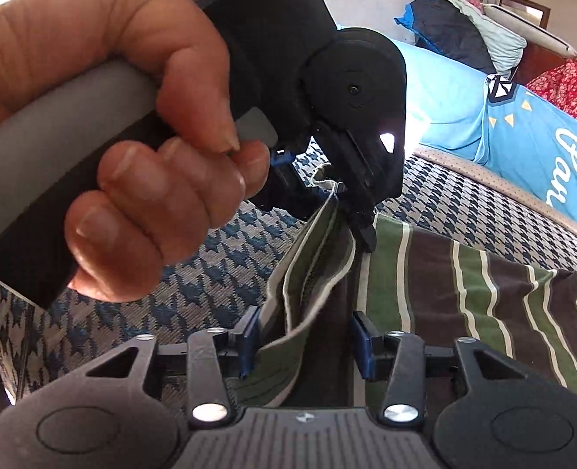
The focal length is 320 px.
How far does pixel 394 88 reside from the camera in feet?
0.375

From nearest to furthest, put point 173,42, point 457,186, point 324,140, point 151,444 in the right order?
point 151,444 < point 173,42 < point 324,140 < point 457,186

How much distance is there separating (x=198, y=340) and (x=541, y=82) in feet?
4.913

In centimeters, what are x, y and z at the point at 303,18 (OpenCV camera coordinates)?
(0.4, -7.7, 9.7)

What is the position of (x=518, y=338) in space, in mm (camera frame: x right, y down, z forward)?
(161, 73, 177)

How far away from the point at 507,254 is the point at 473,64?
3.875 ft

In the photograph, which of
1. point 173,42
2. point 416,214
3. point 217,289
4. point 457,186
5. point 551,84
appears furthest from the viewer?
point 551,84

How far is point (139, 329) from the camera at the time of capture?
0.480 feet

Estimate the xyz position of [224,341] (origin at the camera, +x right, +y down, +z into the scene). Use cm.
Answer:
(-2.0, 3.3, 9.7)

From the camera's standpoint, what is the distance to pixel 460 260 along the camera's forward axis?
0.238 metres

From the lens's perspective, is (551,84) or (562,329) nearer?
(562,329)

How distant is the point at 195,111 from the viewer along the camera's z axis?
0.074 meters

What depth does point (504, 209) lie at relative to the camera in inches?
14.41

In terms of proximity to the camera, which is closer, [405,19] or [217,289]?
[217,289]

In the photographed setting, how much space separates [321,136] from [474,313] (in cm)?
16.1

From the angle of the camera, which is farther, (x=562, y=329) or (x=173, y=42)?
(x=562, y=329)

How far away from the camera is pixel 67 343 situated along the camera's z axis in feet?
0.429

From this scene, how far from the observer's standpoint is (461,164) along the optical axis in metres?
0.443

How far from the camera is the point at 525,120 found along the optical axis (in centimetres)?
40.2

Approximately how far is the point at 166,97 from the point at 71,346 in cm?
13.3

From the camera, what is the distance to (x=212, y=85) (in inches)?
2.88

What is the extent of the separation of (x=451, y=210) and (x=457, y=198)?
0.133 feet
